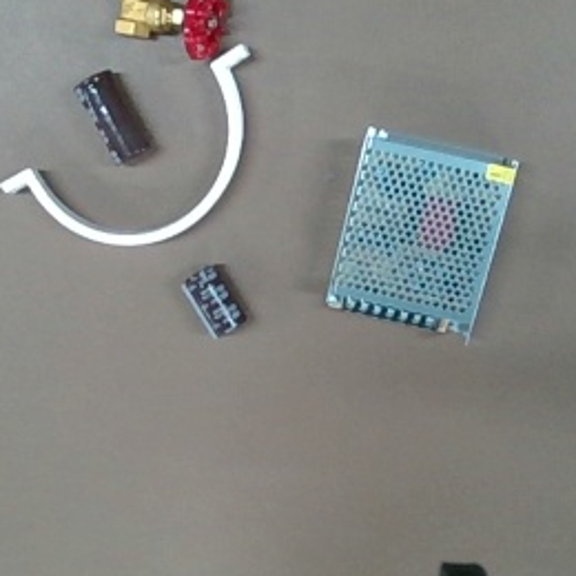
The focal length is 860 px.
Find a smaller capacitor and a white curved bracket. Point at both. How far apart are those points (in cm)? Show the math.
Smaller capacitor: pixel (105, 100), depth ≈ 58.9 cm
White curved bracket: pixel (222, 65), depth ≈ 57.7 cm
Offset in the image plane ≈ 8.3 cm
Depth offset = 58.9 - 57.7 = 1.2 cm
Distance = √(offset in the image plane² + depth offset²) = √(8.3² + 1.2²) = 8.4 cm
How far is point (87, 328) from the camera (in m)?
0.649
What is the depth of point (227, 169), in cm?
59.4
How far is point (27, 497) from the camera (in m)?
0.681
